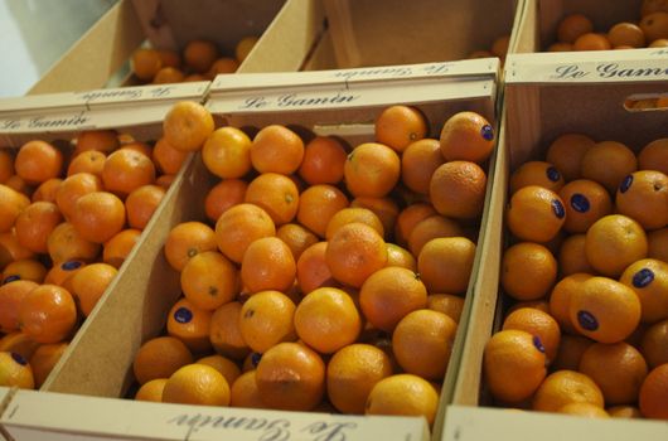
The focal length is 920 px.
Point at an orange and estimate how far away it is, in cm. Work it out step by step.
Position in the image: (604, 310)
Edges: (571, 300), (639, 320)
Apparent span = √((639 − 571)² + (320 − 300)²) = 71 px
Real span ≈ 7.3 cm
Distance = focal length × real span ÷ apparent span = 920 × 7.3 ÷ 71 = 94.6 cm
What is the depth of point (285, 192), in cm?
117.9
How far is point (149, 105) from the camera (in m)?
1.33
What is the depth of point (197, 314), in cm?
114.6
